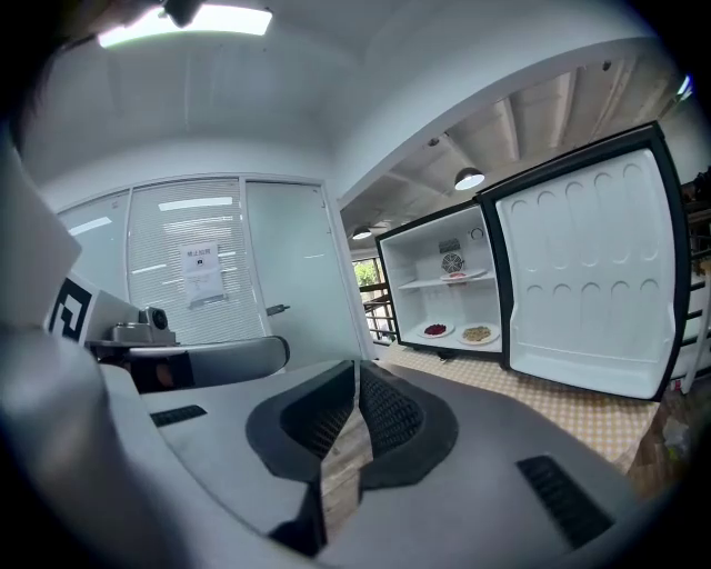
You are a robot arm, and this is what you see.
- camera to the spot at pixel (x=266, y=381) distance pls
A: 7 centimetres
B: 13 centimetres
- A
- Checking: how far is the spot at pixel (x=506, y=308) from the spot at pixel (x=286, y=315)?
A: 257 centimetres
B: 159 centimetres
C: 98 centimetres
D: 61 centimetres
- B
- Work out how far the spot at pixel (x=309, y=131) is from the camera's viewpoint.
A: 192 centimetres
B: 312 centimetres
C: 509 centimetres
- A
